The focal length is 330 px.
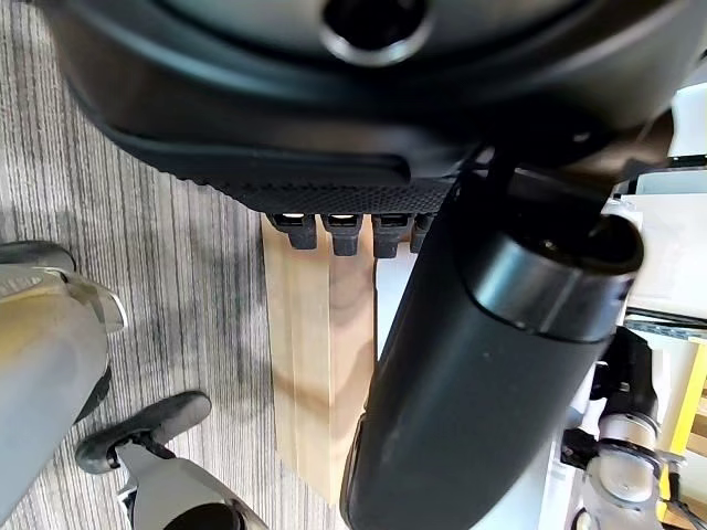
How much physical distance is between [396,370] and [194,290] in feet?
1.891

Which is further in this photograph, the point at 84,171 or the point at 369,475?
the point at 84,171

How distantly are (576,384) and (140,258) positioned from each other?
0.588 m

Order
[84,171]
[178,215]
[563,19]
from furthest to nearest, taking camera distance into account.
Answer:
[178,215] > [84,171] > [563,19]

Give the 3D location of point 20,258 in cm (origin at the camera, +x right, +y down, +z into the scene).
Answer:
(-42.6, -2.4, 40.0)

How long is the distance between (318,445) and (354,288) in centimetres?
28.2

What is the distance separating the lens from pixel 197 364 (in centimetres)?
58.0

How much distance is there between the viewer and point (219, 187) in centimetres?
7.6

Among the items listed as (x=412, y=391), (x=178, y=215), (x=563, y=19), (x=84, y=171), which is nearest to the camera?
(x=563, y=19)

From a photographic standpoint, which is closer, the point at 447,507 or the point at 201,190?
the point at 447,507

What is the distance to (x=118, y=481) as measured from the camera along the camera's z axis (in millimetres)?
529

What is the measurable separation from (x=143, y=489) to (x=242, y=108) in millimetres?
449

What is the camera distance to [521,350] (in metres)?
0.052

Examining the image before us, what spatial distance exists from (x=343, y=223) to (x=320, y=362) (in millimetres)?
416

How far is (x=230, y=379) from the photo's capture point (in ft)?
2.044

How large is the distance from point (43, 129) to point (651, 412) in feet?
2.603

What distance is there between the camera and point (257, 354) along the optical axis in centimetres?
65.2

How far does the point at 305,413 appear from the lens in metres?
0.592

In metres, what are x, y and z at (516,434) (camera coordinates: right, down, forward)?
(0.026, 0.028, 0.060)

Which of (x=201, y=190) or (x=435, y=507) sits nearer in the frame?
(x=435, y=507)

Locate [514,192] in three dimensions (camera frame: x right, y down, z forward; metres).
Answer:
(0.021, -0.013, 0.049)

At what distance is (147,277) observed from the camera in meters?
0.512

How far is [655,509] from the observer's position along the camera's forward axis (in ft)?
0.985
